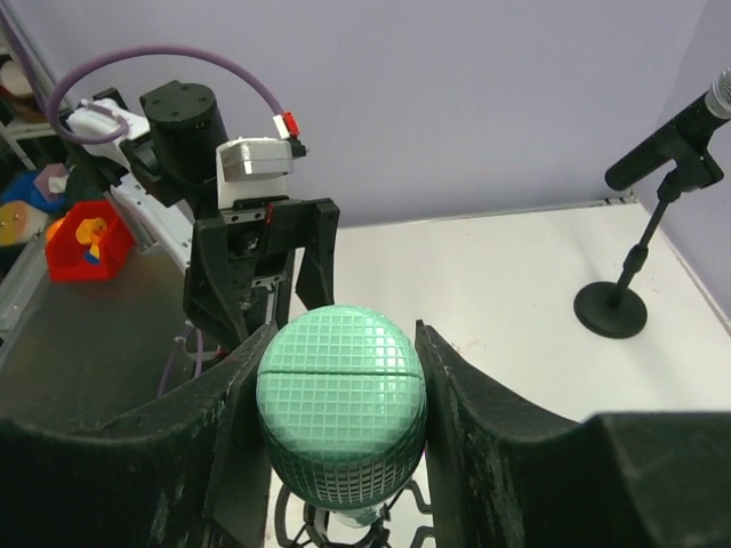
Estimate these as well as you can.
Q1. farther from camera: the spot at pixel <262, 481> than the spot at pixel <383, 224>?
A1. No

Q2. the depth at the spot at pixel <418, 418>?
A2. Roughly 10.1 cm

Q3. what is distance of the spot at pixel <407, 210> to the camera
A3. Roughly 96.6 cm

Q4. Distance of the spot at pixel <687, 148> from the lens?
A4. Roughly 50.1 cm

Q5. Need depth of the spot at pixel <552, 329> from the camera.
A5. Roughly 73.0 cm

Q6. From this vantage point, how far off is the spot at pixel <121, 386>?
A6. Roughly 73.8 cm

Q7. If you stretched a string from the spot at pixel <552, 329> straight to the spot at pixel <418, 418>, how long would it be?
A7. Roughly 69.5 cm

